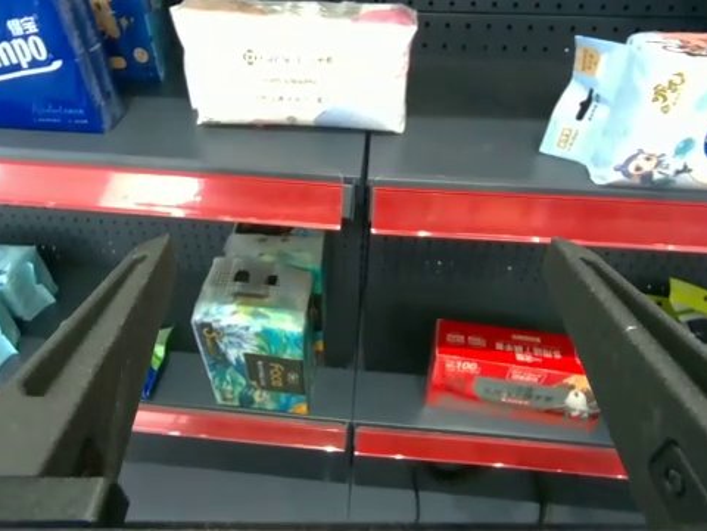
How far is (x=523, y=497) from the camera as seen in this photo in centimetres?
95.1

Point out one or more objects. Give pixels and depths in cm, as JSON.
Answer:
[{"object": "teal box", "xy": [257, 332], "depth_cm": 55.6}]

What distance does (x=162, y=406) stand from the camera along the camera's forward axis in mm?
656

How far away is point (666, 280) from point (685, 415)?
33.43 inches

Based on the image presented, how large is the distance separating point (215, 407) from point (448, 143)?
1.507 ft

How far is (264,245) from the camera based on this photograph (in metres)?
0.650

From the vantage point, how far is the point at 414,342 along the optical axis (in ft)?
2.526

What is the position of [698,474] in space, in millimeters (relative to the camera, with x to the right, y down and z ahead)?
(51, 31, 74)

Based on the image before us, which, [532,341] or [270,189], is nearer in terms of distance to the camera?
[270,189]

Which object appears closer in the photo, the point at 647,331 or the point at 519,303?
the point at 647,331

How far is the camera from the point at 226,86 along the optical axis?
43.3 cm

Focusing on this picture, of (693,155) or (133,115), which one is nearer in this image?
(693,155)

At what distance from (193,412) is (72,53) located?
1.502 feet

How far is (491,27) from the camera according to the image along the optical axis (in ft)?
1.931

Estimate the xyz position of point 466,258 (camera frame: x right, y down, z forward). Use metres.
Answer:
(0.170, -0.009, 0.748)

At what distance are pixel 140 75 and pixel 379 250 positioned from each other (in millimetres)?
400

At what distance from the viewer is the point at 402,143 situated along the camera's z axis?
457mm

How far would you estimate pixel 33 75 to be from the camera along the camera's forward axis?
1.348 feet
